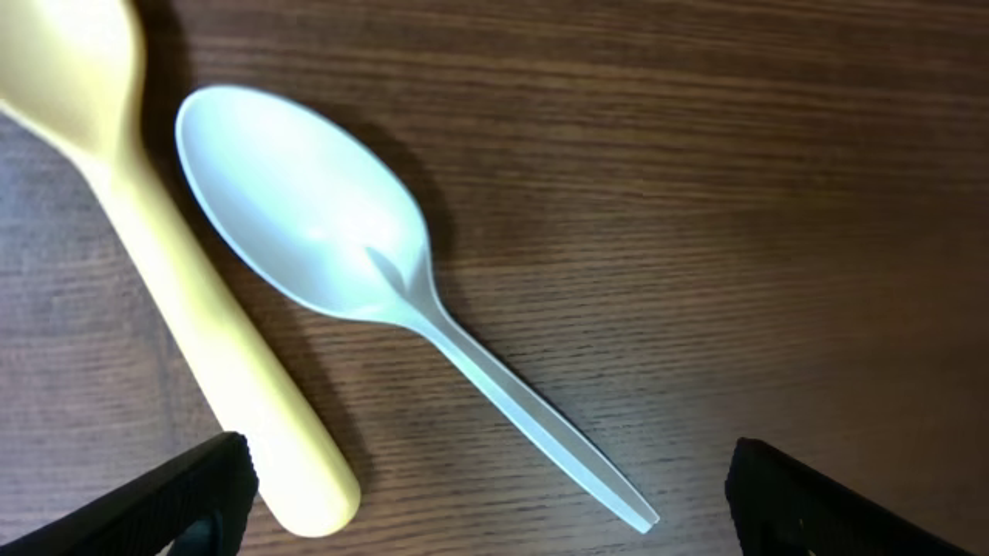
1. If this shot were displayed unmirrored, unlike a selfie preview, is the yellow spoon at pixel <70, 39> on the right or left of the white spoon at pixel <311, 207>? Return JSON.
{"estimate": "left"}
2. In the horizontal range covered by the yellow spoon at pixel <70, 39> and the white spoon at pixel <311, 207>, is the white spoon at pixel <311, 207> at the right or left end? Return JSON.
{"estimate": "right"}
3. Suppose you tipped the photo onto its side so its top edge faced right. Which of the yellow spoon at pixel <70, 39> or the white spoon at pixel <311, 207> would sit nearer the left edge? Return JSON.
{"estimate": "the white spoon"}
